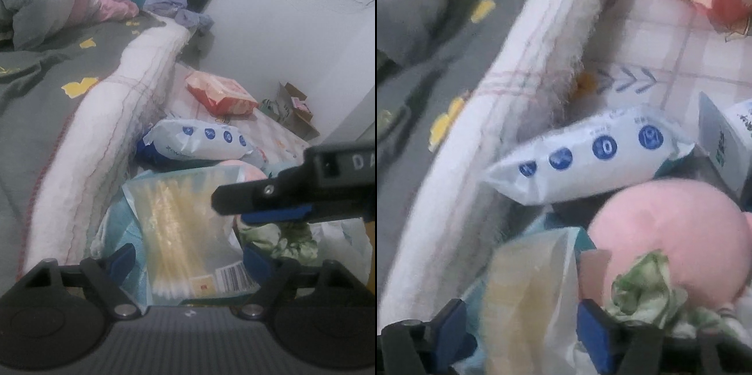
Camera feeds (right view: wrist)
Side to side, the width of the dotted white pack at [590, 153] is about 44mm.
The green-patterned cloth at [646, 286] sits 127mm from the camera.
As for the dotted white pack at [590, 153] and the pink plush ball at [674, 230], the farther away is the dotted white pack.
